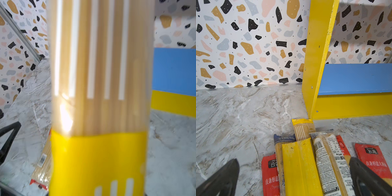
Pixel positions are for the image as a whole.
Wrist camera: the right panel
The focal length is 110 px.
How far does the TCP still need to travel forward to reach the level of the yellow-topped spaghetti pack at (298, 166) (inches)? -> around 4.8 inches
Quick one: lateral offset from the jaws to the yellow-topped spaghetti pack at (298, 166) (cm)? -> 1.0 centimetres to the right
